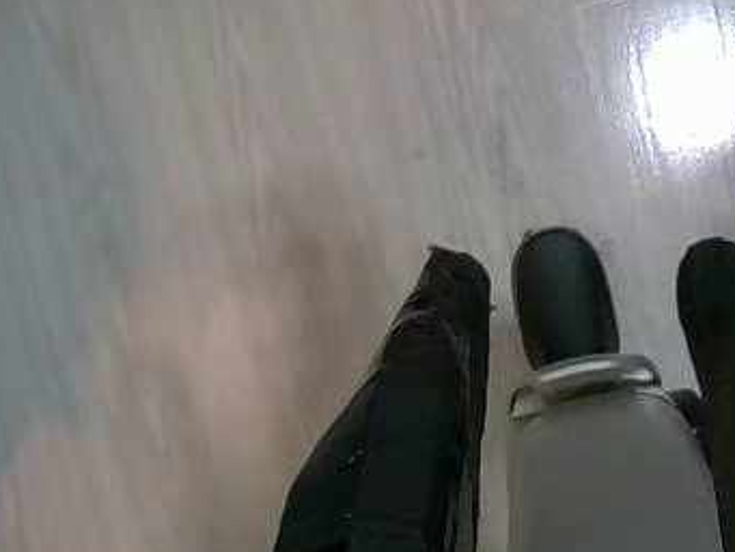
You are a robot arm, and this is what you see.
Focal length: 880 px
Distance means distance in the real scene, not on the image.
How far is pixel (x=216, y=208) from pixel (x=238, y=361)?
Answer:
118 mm
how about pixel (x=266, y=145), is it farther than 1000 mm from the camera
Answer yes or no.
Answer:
no
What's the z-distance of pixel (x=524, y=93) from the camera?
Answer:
619 mm
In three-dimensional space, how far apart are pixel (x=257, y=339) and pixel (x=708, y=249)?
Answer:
609 mm
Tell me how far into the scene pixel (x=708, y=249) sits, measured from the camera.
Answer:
96 mm
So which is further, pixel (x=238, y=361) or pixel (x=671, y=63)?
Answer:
pixel (x=238, y=361)
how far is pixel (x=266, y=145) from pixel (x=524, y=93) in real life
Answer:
198 mm
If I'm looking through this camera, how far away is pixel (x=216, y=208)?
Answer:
683 mm
